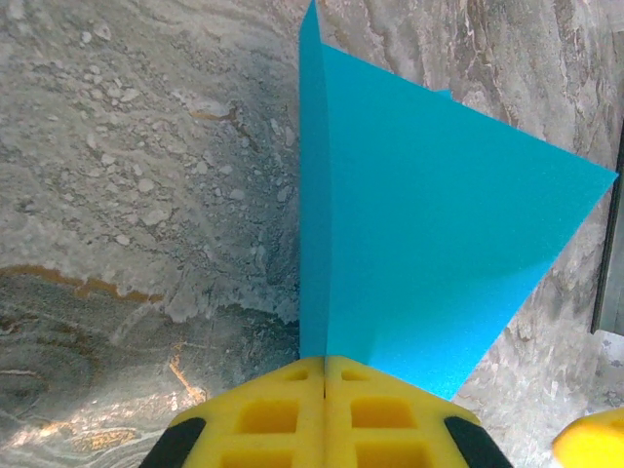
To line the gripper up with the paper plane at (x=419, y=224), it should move 29 mm right and 25 mm up.
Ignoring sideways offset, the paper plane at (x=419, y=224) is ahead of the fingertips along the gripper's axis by 37 mm.
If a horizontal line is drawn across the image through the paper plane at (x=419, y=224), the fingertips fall below it.
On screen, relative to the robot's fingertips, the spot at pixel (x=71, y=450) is lower.
